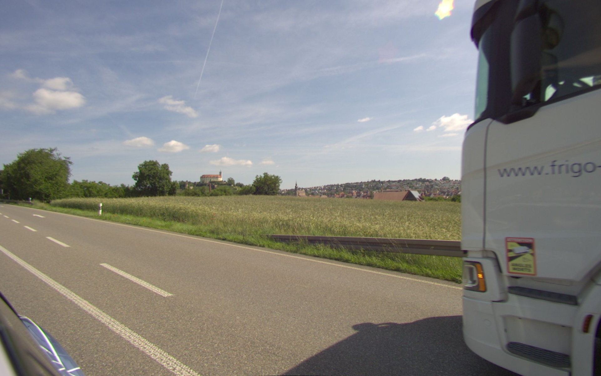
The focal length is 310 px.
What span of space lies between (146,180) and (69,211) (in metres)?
37.0

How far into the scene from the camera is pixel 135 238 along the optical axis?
11.2 m

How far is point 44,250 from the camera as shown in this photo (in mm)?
8332

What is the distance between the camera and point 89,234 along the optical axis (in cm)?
1215

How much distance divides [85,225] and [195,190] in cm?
6410

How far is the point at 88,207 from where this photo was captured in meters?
30.6

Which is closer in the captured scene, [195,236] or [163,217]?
[195,236]

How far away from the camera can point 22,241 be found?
1022 cm

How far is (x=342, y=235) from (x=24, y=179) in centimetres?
8091

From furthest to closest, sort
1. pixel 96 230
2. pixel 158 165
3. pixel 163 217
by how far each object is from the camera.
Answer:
pixel 158 165 → pixel 163 217 → pixel 96 230

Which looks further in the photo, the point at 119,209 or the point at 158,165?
the point at 158,165

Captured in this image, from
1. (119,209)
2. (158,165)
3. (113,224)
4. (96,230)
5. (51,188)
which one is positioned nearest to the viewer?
(96,230)

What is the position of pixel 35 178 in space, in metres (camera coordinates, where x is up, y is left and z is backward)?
(1.51, 48.95, -58.72)

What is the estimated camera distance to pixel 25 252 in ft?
26.8

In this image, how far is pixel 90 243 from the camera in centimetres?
979

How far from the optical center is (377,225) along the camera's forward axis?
13.5 m

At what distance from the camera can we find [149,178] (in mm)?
67339

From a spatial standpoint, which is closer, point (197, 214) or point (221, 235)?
point (221, 235)

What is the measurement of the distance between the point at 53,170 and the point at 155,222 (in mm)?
58357

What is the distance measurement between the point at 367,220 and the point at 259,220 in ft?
16.0

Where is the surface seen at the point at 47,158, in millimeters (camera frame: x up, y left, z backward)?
(6075, 55011, -69137)

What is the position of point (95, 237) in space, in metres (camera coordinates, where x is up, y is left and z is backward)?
(-1.79, 7.26, -11.33)

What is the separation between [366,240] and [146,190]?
7071cm
